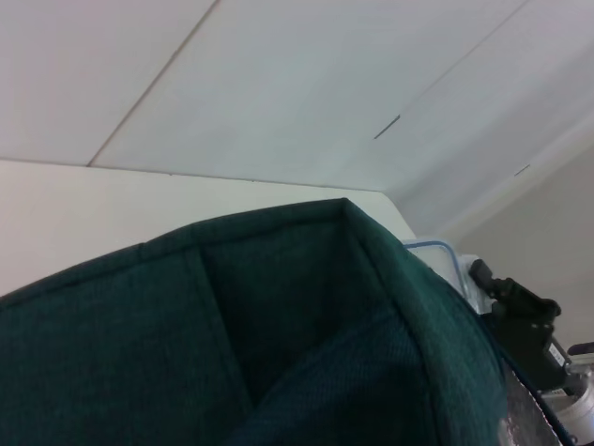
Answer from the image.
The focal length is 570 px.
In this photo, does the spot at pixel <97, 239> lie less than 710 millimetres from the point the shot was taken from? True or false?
True.
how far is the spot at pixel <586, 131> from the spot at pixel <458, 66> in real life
69.6 centimetres.
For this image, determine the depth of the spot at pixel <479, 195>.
124.3 centimetres.
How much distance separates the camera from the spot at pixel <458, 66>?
66.4 centimetres.
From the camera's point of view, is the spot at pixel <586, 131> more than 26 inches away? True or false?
True.
